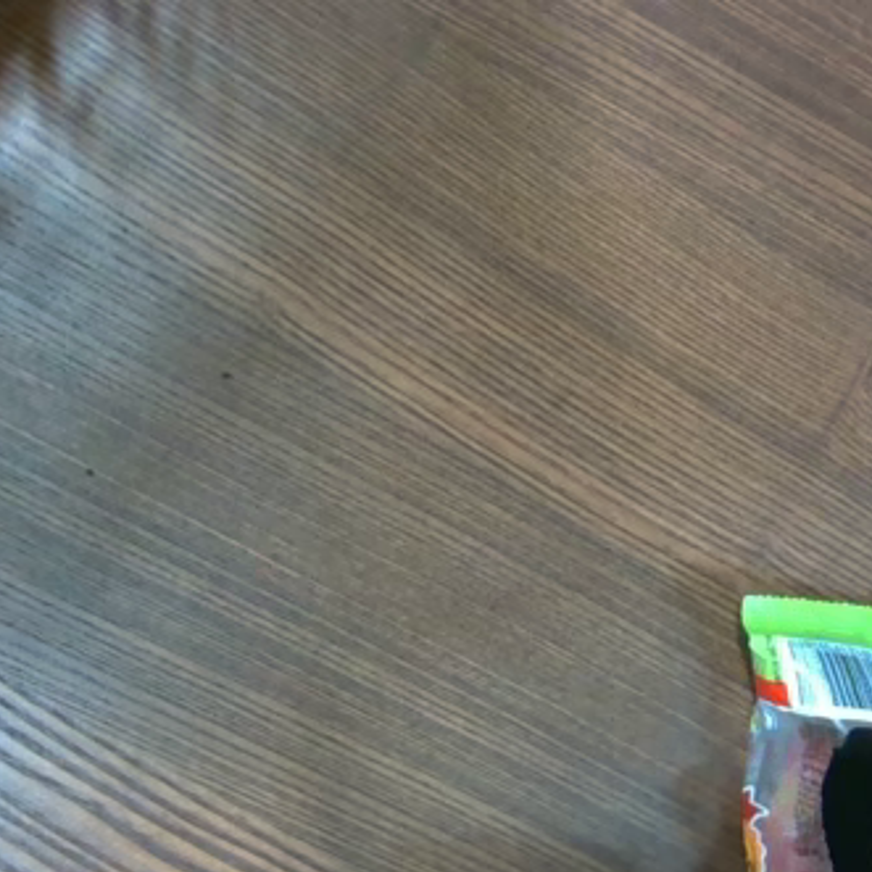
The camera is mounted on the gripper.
The barcode label at <839, 675>, relative to the gripper: left side or right side?
A: right B: left

A

Camera distance of the barcode label at <839, 675>?
A: 4.0 in B: 10.0 in C: 6.3 in D: 15.9 in

B

